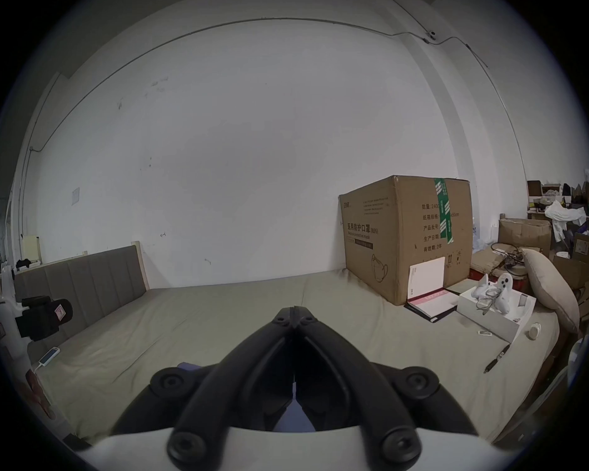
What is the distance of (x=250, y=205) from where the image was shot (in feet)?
3.63

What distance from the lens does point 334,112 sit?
3.604 feet

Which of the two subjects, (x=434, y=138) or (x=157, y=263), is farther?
(x=434, y=138)

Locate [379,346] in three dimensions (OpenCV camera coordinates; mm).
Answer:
(238, 310, 396)

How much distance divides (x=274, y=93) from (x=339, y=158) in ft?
2.31

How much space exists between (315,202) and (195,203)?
2.667 feet

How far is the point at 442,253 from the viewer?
585 mm

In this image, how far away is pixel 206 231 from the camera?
1.09 m

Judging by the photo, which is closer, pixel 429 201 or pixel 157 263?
pixel 429 201

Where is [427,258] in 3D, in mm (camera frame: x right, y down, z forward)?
(536, 90, 580)

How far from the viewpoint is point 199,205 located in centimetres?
106.6

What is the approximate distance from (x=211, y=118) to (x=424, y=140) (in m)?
1.79

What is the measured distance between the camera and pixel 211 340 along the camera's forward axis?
1.624 ft

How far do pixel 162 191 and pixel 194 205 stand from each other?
29.4cm

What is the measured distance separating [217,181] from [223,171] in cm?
7.5

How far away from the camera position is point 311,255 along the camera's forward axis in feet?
3.85

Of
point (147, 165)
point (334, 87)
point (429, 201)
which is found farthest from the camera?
point (334, 87)

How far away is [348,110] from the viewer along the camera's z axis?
110.5cm

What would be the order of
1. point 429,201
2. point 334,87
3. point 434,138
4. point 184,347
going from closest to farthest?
point 184,347
point 429,201
point 334,87
point 434,138

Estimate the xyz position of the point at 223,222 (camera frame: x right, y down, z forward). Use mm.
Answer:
(-461, -85, 1095)

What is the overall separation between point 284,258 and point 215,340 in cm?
71.9

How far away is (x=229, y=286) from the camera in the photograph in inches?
41.78

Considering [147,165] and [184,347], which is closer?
[184,347]
